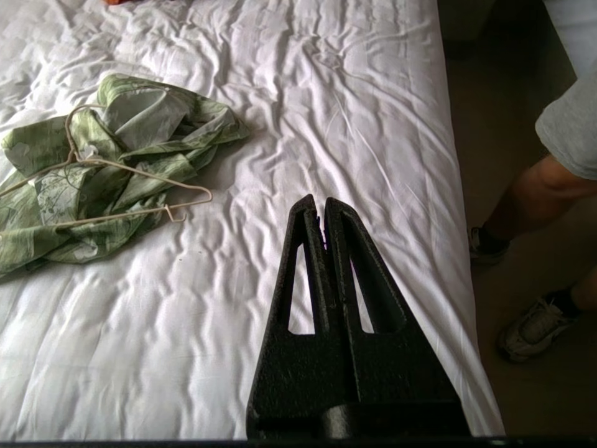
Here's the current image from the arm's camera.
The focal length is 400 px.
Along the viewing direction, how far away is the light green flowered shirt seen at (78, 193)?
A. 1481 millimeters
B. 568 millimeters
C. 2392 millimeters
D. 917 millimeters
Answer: B
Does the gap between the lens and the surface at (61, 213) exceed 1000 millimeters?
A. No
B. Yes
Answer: A
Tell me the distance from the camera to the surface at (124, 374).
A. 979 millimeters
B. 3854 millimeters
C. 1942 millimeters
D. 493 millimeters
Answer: D
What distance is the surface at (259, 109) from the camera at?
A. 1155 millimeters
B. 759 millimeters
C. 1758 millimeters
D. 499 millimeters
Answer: B
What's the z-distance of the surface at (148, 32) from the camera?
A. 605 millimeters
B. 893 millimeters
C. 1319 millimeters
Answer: B
